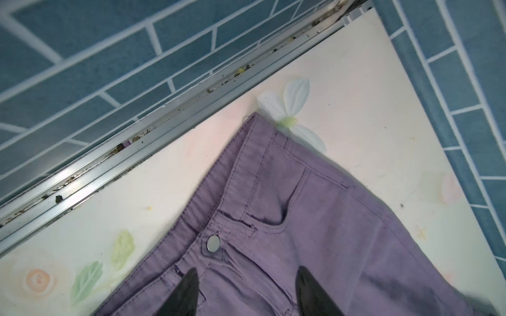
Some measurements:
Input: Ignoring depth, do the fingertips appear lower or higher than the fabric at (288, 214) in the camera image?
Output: lower
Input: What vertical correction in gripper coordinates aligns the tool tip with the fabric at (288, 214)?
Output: down: 7.6 cm
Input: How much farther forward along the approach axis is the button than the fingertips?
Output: 10.4 cm
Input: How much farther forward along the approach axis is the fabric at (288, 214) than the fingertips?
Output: 13.5 cm
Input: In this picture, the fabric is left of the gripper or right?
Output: right
